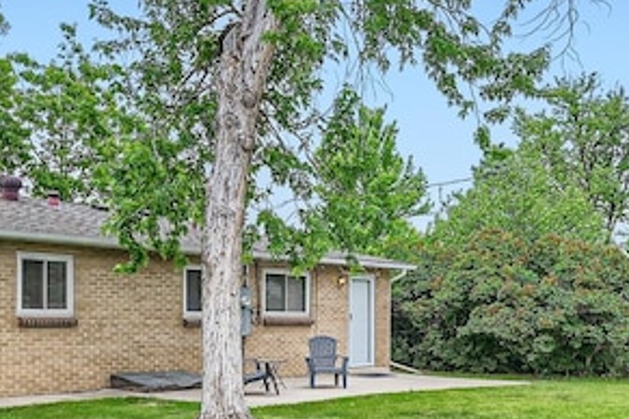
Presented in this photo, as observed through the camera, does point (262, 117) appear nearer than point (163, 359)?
Yes

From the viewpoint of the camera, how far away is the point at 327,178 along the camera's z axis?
10.4m

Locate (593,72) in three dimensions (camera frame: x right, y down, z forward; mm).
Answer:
(3649, -1796, 11439)

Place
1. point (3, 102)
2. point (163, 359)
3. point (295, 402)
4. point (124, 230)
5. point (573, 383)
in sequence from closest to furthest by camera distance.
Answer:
1. point (124, 230)
2. point (295, 402)
3. point (163, 359)
4. point (573, 383)
5. point (3, 102)

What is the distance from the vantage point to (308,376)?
16.2 m

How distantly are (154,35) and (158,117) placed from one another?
1270 millimetres

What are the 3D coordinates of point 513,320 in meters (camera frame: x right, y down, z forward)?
(4.26, 2.48, 17.86)

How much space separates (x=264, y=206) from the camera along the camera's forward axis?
11.0m

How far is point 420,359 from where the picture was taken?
20.0 meters

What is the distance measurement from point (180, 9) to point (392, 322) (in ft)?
38.5

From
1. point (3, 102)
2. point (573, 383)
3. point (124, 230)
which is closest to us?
point (124, 230)

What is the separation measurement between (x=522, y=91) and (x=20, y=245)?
748 centimetres

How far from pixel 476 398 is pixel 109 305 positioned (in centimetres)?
620

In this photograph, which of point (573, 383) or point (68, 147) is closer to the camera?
point (573, 383)

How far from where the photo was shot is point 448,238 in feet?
96.7

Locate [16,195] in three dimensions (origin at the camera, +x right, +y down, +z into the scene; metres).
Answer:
(-5.57, -0.29, 14.00)

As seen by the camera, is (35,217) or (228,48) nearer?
(228,48)

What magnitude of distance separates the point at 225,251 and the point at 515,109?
4579 millimetres

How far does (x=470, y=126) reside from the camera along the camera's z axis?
36.4ft

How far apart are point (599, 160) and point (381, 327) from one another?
2181cm

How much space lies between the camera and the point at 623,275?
1902cm

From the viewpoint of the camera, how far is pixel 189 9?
35.4ft

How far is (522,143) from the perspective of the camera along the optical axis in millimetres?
35301
